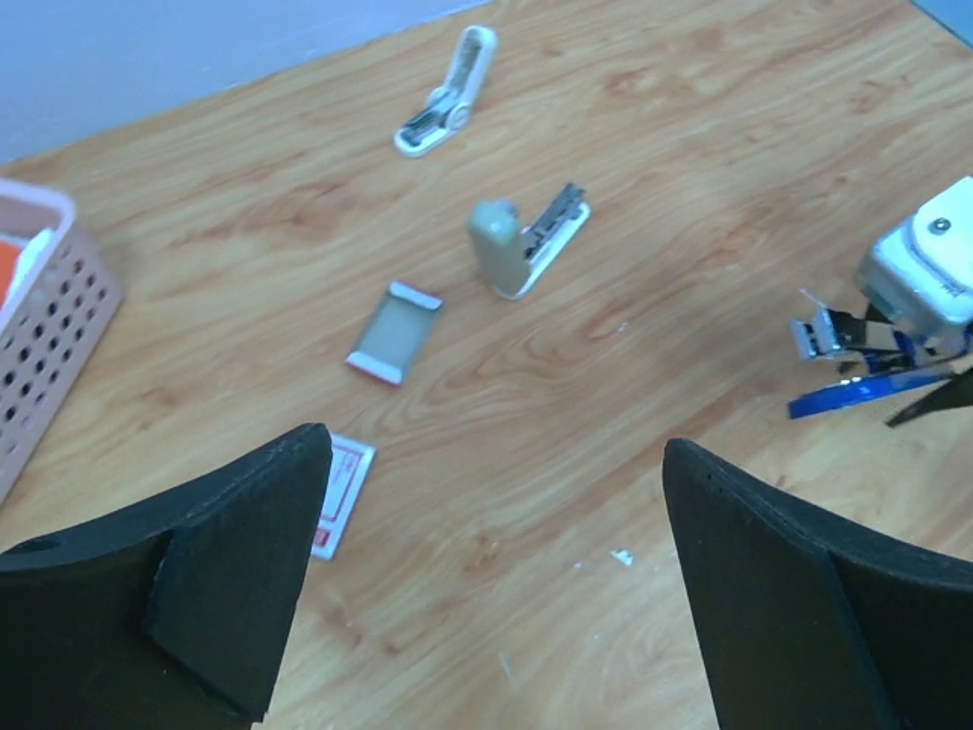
The forward offset of the pink plastic basket seen at (53, 327) from the gripper's fingertips along the gripper's pointing direction is 15 centimeters.
The lateral offset of the pink plastic basket seen at (53, 327) from the gripper fingertips is 26 centimeters to the left.
